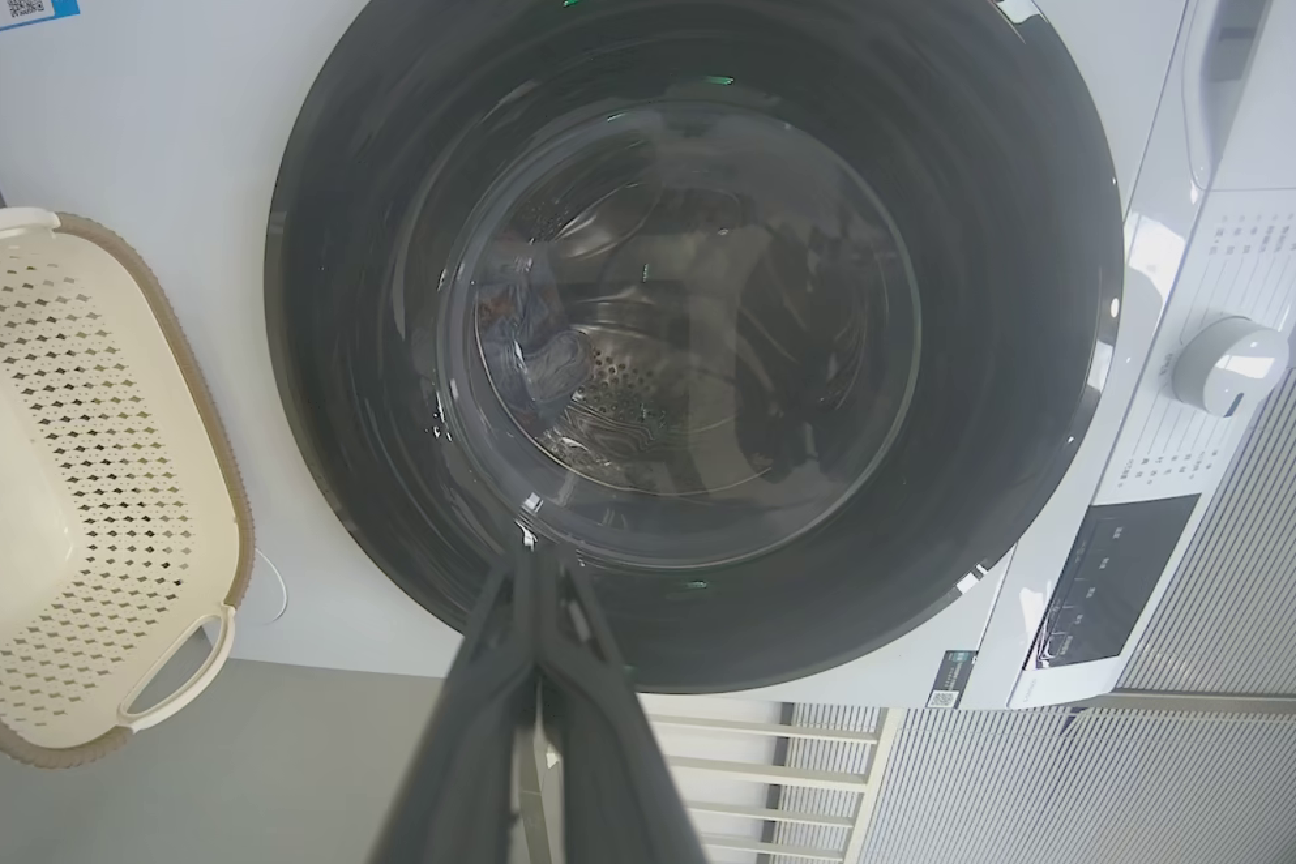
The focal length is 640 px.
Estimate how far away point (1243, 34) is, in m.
0.265
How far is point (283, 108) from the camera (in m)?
0.353
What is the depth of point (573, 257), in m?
0.387
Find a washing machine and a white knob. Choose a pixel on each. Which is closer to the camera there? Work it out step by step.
Washing machine: pixel (771, 294), depth ≈ 37.7 cm
White knob: pixel (1230, 366), depth ≈ 32.5 cm
Comparison: 32.5 < 37.7
Closer to the camera: white knob
